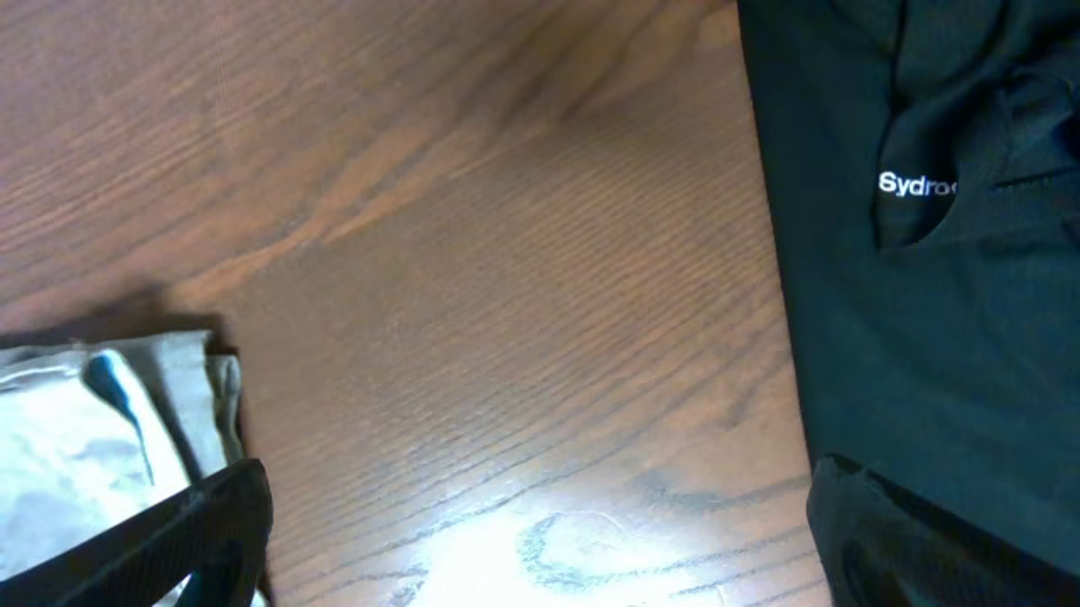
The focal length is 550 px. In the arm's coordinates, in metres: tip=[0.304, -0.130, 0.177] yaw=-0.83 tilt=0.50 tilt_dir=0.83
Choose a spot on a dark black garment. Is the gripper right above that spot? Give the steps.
Dark black garment: at (917, 91)
Spot straight below the gripper: (556, 395)
Error right in the image ≈ 0.173 m
Error up in the image ≈ 0.147 m
Image right, in the arm's axes = (cos(yaw), sin(yaw)) = (cos(-0.83), sin(-0.83)) = (0.675, -0.738)
Image up, in the arm's axes = (-sin(yaw), cos(yaw)) = (0.738, 0.675)
Move = error right × image right + error up × image up = 0.173 × (0.675, -0.738) + 0.147 × (0.738, 0.675) = (0.225, -0.028) m
Target = tip + move = (0.304, -0.130) + (0.225, -0.028) = (0.529, -0.158) m
Distance to move = √(0.225² + (-0.028)²) = 0.227 m
Lined up (within 0.02 m)? 0.227 ≥ 0.02, so no
